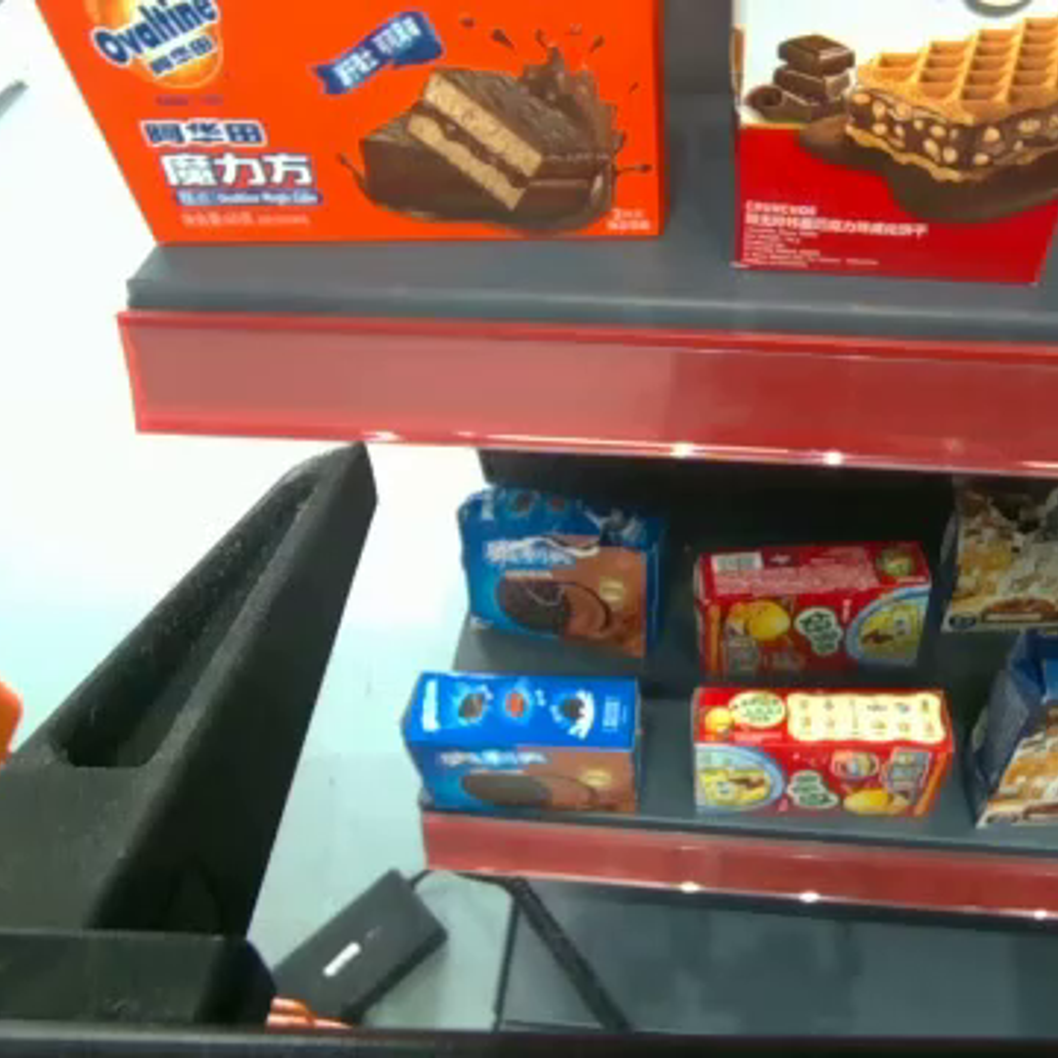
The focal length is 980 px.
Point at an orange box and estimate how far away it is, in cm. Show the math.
Location: (354, 119)
Endpoints: (98, 121), (659, 121)
Span in the image = 659 - 98 = 561 px
True span: about 17.3 cm
Distance from the camera = focal length * true span / span in the image = 980 * 17.3 / 561 = 30.2 cm
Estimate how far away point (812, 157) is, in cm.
27.8
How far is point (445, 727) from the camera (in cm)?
56.8
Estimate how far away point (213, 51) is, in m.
0.278
